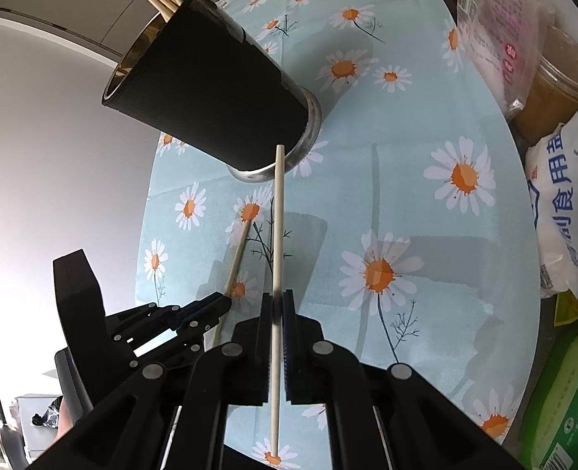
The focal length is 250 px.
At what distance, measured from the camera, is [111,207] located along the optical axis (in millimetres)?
1137

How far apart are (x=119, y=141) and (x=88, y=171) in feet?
0.89

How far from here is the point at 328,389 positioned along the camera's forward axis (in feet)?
0.22

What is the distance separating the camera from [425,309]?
15.2 cm

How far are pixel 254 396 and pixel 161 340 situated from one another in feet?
0.95

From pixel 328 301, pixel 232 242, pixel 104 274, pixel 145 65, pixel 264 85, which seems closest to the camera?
pixel 145 65

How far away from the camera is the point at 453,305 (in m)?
0.14

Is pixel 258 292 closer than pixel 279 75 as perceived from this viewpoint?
No

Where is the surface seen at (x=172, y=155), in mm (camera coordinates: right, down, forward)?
(-175, -122, 342)

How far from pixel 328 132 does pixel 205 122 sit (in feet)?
0.36

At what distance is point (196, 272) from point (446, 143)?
0.907 ft

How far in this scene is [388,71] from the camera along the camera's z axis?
7.51 inches

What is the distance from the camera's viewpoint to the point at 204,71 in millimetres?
124

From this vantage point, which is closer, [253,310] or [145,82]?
[145,82]

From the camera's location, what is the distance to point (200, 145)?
0.19 metres

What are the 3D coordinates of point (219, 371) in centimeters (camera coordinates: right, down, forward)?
(-2.1, 4.1, 6.7)

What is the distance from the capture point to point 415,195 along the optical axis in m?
0.17

